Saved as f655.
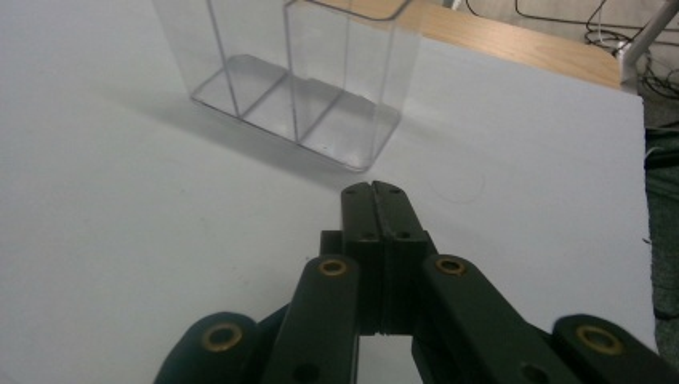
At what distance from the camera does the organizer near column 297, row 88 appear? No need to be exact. approximately 17 cm
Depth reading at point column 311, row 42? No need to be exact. approximately 15 cm
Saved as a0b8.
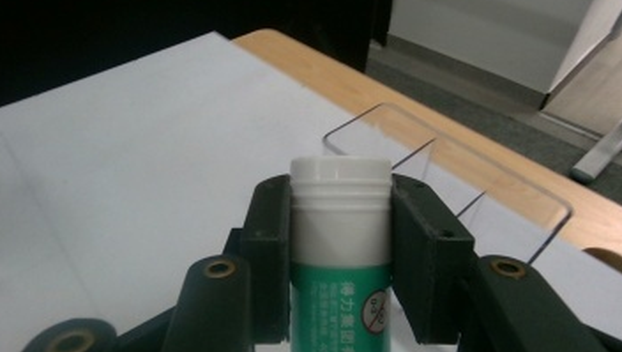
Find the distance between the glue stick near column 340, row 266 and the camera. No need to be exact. approximately 9 cm
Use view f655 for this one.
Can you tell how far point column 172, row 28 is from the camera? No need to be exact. approximately 19 cm
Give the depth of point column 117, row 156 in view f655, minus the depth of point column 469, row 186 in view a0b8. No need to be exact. -15 cm
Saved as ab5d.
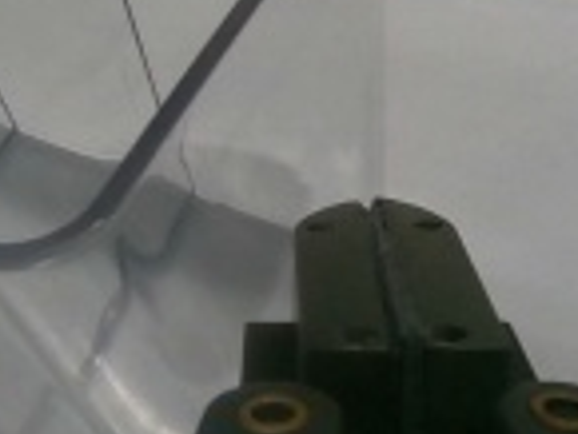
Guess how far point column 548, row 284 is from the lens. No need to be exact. approximately 15 cm
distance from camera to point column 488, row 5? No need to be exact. approximately 19 cm
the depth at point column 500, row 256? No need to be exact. approximately 15 cm
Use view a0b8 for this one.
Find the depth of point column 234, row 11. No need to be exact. approximately 120 cm
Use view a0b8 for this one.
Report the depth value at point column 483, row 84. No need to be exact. approximately 164 cm
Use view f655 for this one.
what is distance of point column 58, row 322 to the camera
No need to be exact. approximately 14 cm
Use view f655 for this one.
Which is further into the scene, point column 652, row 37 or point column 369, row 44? point column 652, row 37
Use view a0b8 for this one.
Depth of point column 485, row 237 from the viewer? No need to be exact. approximately 31 cm
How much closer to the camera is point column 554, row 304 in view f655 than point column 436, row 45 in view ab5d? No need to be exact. 3 cm
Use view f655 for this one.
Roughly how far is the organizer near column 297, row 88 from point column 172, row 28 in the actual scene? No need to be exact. approximately 8 cm
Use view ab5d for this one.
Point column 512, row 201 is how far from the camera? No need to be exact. approximately 16 cm
